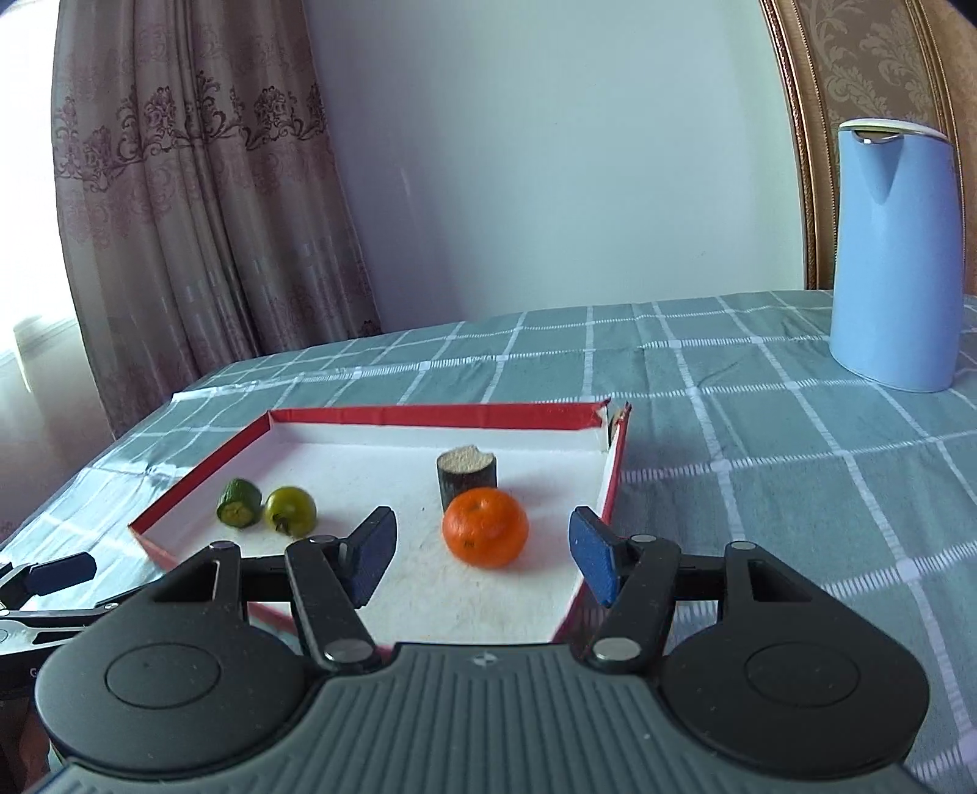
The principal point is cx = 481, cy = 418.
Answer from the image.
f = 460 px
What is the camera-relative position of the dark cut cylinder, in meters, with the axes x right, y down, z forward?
(-0.008, 0.039, 0.256)
